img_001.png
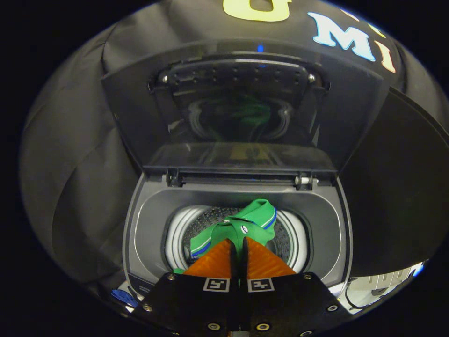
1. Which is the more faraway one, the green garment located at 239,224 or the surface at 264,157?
surface at 264,157
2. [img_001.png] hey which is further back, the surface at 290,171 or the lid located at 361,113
surface at 290,171
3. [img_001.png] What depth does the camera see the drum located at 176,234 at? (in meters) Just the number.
0.266
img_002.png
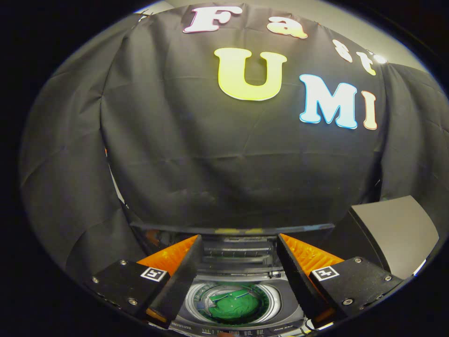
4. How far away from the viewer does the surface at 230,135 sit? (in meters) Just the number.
0.613
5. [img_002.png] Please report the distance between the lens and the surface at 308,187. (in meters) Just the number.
0.717
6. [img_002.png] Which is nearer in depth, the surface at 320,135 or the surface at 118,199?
surface at 118,199
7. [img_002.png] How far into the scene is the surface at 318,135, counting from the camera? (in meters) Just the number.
0.624
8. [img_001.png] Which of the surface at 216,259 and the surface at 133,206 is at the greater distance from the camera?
surface at 133,206
